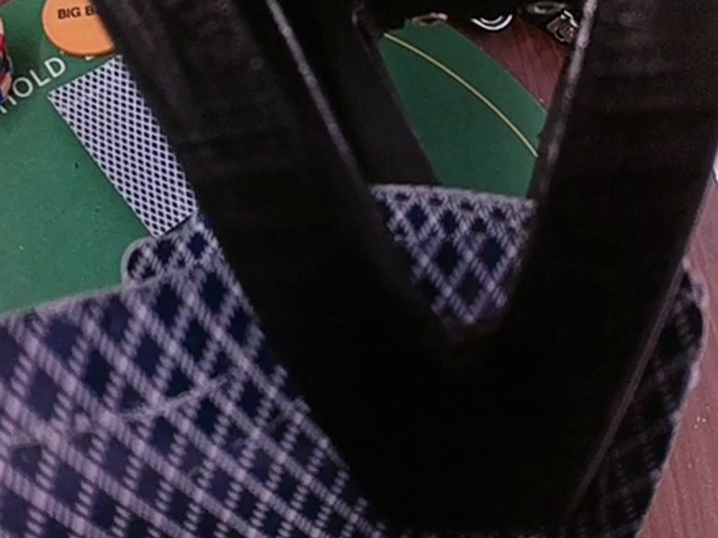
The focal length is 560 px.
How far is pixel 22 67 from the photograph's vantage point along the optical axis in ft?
0.703

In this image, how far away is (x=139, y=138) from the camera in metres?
0.234

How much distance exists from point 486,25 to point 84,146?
0.266 meters

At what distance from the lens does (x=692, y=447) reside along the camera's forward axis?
1.152 feet

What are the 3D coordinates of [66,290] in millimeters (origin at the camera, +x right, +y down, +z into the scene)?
(-120, 11, 207)

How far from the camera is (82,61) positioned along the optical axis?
22.8 cm

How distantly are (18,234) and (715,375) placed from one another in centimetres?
47.5

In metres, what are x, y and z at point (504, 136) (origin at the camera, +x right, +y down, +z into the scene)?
(0.090, -0.081, 0.328)

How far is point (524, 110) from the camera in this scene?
0.341 m

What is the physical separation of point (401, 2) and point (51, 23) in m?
0.221

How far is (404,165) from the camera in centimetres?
8.0

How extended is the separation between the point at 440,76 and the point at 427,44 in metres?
0.023

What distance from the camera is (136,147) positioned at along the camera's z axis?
0.759ft

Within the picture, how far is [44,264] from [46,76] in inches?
3.49

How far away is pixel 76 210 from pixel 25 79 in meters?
0.070

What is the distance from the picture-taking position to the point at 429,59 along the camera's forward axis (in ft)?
1.036

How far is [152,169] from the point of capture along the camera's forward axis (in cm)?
23.3

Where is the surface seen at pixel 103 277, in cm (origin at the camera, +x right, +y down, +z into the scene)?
(-10.6, 0.5, 21.6)
